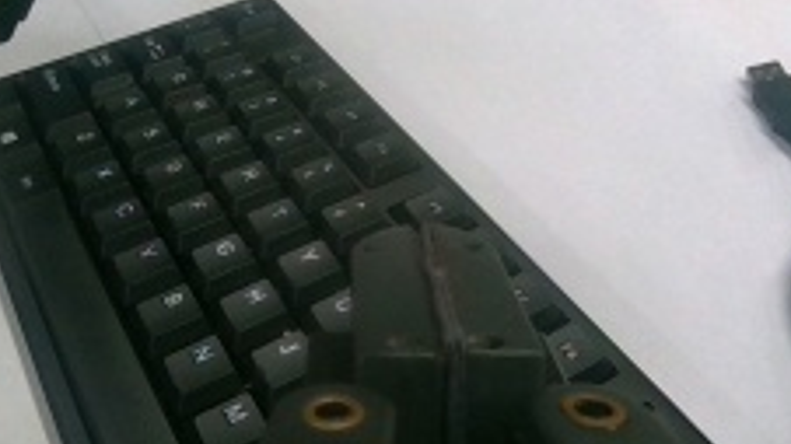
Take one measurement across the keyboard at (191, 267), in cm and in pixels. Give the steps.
Physical size ≈ 12.7 cm
Opposite edges: (20, 327), (450, 178)
Apparent size = √((450 − 20)² + (327 − 178)²) = 455 px
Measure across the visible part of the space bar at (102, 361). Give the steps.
Physical size ≈ 1.5 cm
Opposite edges: (72, 376), (129, 349)
Apparent size = √((129 − 72)² + (376 − 349)²) = 63 px
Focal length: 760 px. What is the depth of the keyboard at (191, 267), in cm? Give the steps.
Distance from the camera = focal length × physical size ÷ apparent size = 760 × 12.7 ÷ 455 = 21.2 cm
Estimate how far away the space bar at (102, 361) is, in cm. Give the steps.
Distance from the camera = focal length × physical size ÷ apparent size = 760 × 1.5 ÷ 63 = 18.1 cm
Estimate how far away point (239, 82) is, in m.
0.258
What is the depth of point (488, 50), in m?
0.307
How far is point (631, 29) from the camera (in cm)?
31.9
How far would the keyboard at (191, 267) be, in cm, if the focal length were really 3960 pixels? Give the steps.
Distance from the camera = focal length × physical size ÷ apparent size = 3960 × 12.7 ÷ 455 = 110.5 cm
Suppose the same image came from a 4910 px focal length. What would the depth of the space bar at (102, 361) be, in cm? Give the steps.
Distance from the camera = focal length × physical size ÷ apparent size = 4910 × 1.5 ÷ 63 = 116.9 cm
